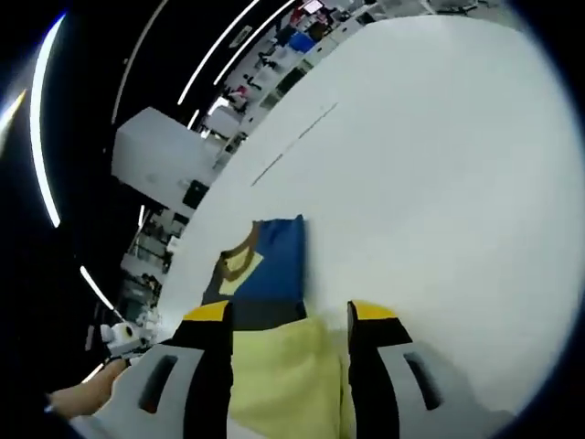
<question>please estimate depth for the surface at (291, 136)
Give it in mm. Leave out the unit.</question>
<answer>425</answer>
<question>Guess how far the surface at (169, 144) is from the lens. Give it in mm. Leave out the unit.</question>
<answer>2487</answer>
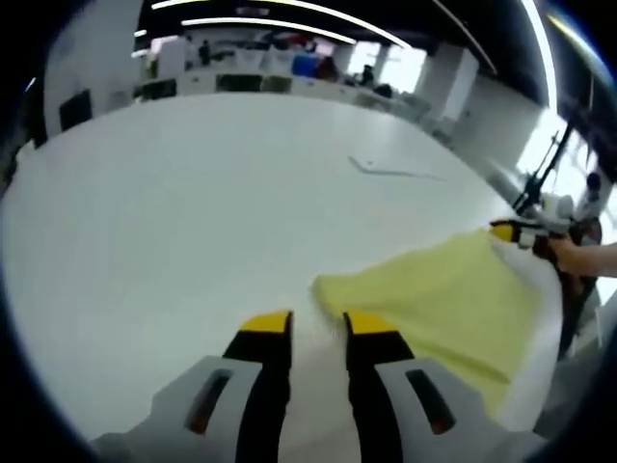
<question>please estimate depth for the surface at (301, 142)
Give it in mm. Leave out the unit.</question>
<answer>361</answer>
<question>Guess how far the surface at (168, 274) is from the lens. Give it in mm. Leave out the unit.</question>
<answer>132</answer>
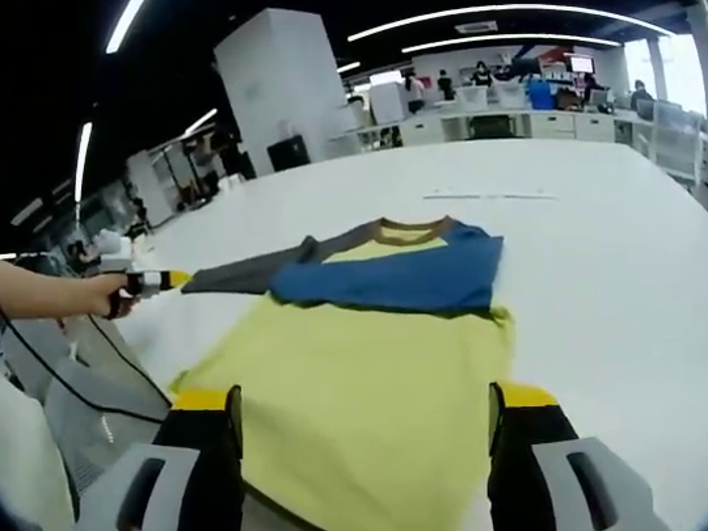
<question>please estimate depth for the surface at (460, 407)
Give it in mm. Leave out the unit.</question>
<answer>188</answer>
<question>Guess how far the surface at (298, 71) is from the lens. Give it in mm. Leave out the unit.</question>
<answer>2499</answer>
